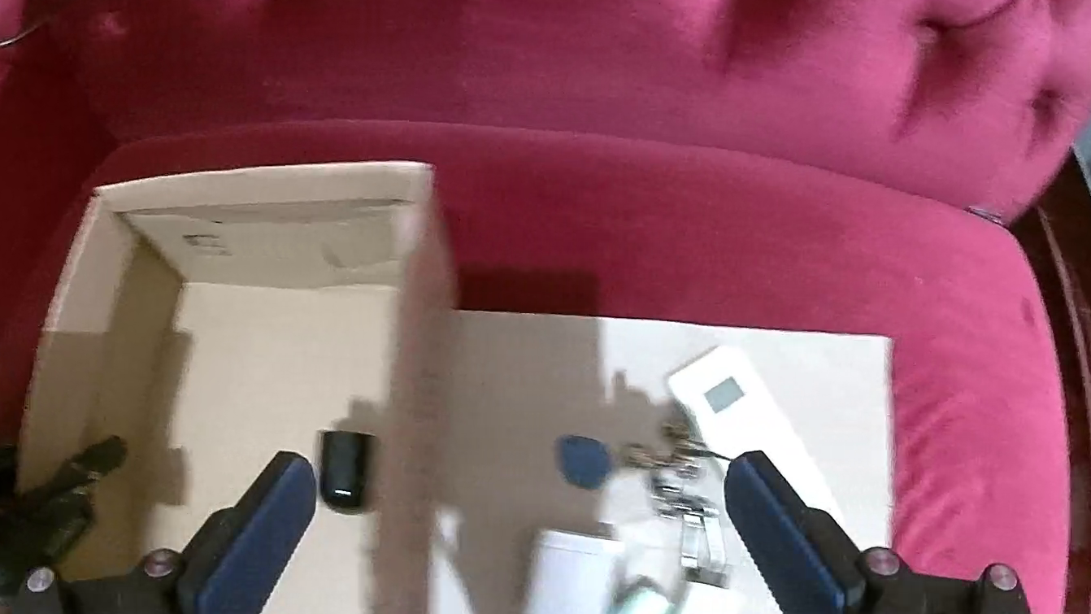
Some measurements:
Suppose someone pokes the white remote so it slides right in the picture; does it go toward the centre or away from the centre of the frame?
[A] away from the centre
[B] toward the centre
[A] away from the centre

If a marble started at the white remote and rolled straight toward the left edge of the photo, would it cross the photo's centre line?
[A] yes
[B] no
[A] yes

